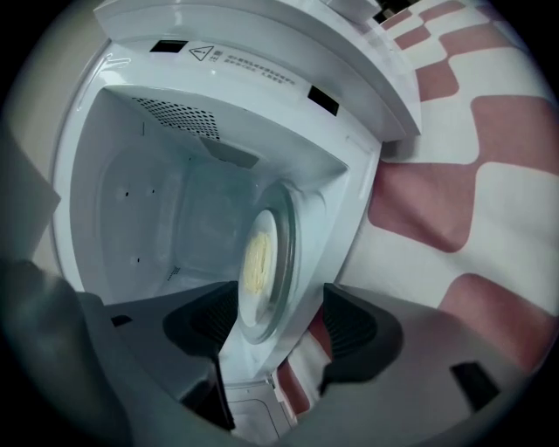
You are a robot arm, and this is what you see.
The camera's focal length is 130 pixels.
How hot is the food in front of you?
I can't tell how hot the food is from a photo.
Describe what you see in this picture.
My gripper is in front of an open white microwave with a white plate of pale yellow food on its turntable, next to a pinkish-red and white checked surface.
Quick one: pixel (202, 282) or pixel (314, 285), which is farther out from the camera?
I think pixel (202, 282).
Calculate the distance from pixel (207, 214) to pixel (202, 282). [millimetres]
About 170 mm apart.
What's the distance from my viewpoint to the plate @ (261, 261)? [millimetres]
About 150 mm.
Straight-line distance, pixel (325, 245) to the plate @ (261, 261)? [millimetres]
The distance is about 84 mm.
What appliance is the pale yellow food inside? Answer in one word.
Microwave
